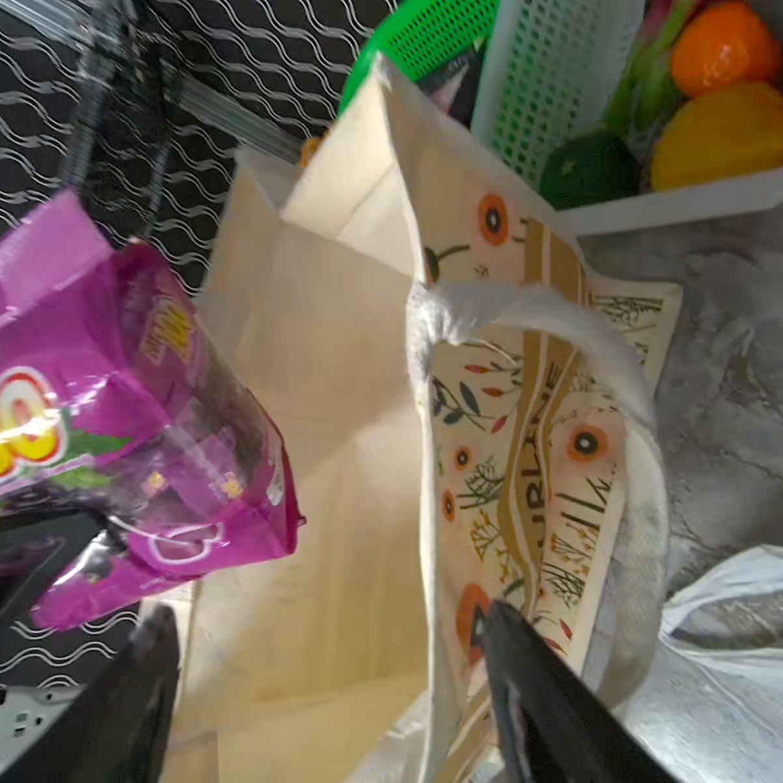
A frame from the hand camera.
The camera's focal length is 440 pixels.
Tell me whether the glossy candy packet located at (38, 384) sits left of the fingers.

Yes.

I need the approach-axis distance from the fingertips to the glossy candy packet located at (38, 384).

64mm.

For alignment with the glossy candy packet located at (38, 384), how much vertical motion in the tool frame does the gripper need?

Up by 23mm.

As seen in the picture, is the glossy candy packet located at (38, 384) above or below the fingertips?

Above.

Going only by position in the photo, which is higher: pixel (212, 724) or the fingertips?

The fingertips.

